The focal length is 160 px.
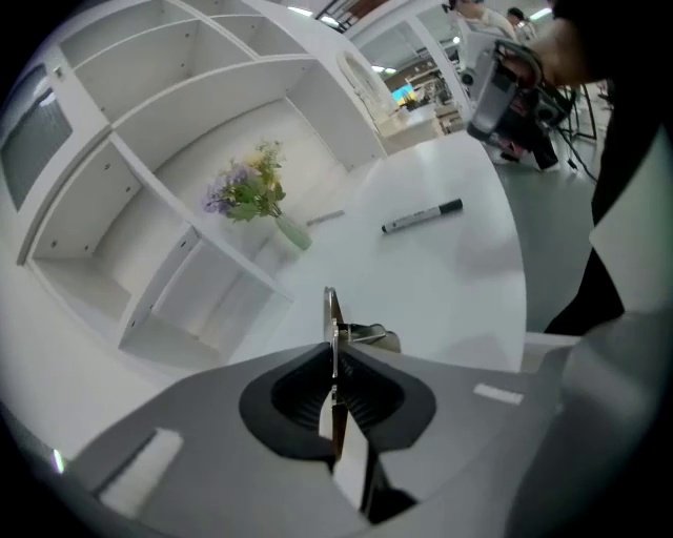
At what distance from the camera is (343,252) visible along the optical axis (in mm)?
347

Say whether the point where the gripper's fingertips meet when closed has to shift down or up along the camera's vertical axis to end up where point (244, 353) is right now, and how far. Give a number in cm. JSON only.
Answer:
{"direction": "down", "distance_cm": 15.4}

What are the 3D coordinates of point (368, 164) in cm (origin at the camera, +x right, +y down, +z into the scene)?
(16.5, -47.8, 65.5)

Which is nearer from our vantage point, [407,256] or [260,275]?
[407,256]

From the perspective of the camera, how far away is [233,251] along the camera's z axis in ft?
0.835

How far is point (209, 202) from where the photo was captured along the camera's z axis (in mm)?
269

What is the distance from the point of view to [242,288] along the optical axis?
480 mm

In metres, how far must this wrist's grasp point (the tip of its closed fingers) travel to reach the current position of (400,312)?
0.108

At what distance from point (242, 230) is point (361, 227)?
382 mm

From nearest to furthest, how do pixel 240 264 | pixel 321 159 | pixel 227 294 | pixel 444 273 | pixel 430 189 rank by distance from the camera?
1. pixel 444 273
2. pixel 240 264
3. pixel 430 189
4. pixel 227 294
5. pixel 321 159

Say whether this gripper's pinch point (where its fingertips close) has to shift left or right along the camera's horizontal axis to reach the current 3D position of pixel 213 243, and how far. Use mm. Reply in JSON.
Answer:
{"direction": "left", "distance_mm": 212}

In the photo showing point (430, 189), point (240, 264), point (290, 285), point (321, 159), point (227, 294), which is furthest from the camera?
point (321, 159)

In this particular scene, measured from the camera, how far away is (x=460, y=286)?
155 millimetres

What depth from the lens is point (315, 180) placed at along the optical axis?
660mm

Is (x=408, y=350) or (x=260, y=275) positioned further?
(x=260, y=275)

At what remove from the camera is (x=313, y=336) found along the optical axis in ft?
0.805

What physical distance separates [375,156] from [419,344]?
774 mm

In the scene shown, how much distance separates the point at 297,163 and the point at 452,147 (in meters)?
0.579

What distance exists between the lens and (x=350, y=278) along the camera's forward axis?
0.280 metres

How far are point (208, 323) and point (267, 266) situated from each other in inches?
10.52

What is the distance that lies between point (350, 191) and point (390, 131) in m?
0.956

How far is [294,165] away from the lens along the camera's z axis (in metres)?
0.589

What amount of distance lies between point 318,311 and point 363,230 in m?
0.205

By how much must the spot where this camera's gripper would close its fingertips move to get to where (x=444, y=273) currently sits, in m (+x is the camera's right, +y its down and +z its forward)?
(0.133, -0.045, 0.068)

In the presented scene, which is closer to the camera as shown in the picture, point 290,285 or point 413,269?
point 413,269

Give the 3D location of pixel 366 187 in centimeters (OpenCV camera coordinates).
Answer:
(11.5, -27.3, 50.6)

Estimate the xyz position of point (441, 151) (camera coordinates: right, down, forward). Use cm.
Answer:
(33.5, -35.9, 37.2)
